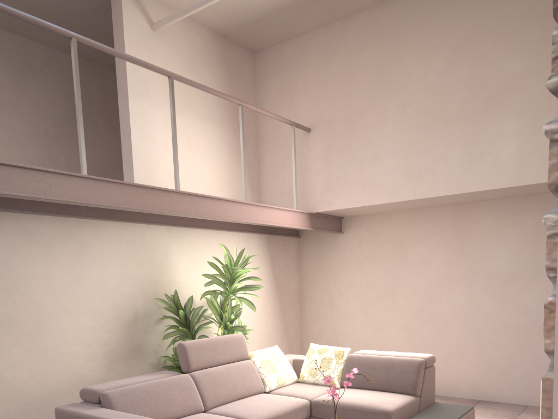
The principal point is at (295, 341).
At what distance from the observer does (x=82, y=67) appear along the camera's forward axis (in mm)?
6155

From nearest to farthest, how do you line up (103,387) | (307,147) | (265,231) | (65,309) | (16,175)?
(16,175) → (103,387) → (65,309) → (307,147) → (265,231)

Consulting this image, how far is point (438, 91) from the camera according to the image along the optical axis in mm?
4903

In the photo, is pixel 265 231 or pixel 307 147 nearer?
pixel 307 147

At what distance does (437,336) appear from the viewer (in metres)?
5.91

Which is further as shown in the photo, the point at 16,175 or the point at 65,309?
the point at 65,309

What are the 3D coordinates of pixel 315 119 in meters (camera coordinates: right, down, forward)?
(0.23, -2.59, 5.76)

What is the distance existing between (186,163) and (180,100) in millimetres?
643

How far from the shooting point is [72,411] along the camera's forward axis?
134 inches

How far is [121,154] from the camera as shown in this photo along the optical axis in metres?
6.65

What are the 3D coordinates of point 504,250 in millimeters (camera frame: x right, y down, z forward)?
(2264, -989, 5348)

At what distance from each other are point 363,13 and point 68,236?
12.7ft

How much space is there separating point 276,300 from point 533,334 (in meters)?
3.12

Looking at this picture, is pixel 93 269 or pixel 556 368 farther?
pixel 93 269

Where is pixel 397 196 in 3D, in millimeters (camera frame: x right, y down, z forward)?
(1088, -1553, 5279)

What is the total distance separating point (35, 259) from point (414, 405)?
11.2 feet

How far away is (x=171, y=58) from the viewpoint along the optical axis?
16.9ft

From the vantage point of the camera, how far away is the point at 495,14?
178 inches

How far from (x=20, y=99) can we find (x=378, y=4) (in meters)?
4.07

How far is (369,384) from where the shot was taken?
4.63m

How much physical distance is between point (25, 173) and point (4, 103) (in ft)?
9.97

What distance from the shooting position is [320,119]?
572 cm

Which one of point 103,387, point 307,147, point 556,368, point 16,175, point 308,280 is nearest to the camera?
point 556,368
